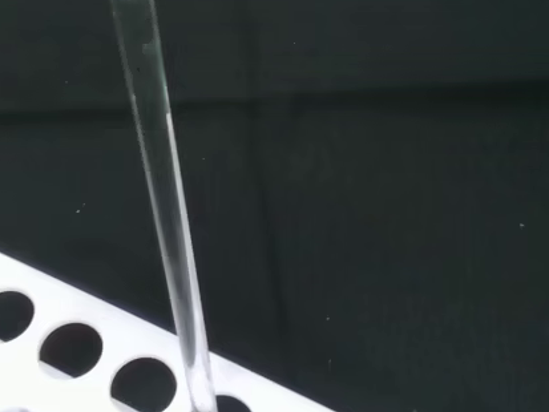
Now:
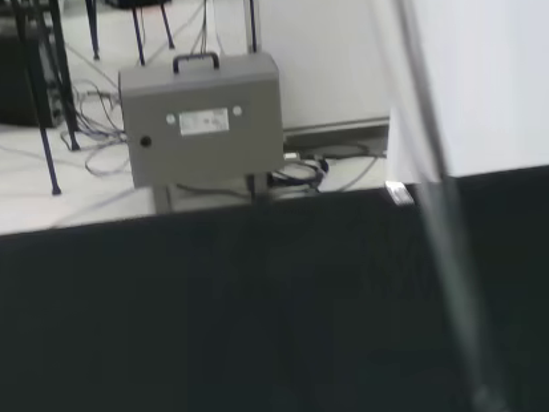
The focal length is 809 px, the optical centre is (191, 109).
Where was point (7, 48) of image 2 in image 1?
out of view
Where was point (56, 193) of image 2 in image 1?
out of view
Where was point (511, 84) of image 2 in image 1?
out of view
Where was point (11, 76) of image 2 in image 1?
out of view
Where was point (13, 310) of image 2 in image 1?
out of view
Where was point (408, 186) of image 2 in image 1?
out of view
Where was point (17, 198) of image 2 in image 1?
out of view
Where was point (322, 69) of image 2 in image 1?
out of view
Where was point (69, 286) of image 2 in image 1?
out of view
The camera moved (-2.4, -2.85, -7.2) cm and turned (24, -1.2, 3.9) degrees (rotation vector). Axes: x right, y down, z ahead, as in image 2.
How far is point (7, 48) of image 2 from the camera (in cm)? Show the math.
Match in image 1: out of view, so can't triangulate
Estimated depth ≈ 309.5 cm
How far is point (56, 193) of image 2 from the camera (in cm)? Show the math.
Match in image 1: out of view, so can't triangulate
Estimated depth ≈ 259.9 cm
